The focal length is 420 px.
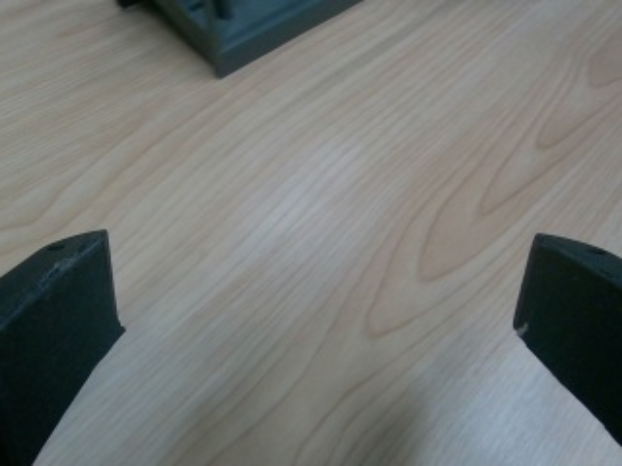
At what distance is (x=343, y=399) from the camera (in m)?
0.123

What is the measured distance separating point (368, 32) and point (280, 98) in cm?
7.4

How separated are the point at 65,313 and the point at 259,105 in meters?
0.145

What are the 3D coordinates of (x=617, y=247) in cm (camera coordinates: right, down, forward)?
(11.0, 0.5, 16.1)

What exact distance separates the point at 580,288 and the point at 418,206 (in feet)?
0.290

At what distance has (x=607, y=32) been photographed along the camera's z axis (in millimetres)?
244

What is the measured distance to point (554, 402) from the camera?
0.419 feet

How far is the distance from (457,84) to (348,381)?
155 mm

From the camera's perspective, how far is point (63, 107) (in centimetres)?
18.4

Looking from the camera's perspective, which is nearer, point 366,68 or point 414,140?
point 414,140

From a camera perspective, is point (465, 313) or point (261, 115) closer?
point (465, 313)

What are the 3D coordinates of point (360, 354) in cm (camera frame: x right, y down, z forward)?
(1.5, 3.7, 13.1)

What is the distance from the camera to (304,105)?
0.637ft

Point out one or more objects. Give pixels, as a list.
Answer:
- wire basket (253,30)

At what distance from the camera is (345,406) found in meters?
0.122

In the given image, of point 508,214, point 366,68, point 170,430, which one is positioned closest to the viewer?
point 170,430

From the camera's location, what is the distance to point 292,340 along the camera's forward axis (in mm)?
131

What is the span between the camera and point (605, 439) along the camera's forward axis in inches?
4.86
